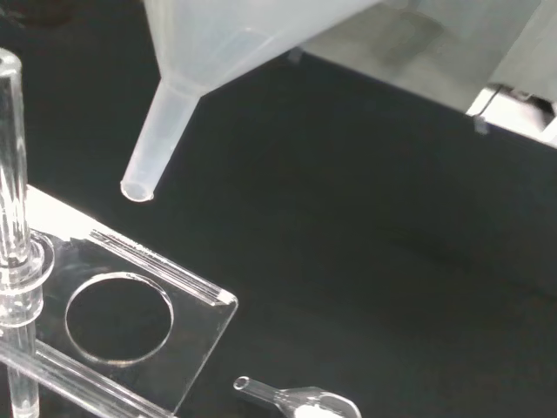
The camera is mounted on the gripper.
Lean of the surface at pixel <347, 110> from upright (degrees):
90°
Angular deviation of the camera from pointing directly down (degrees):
46°
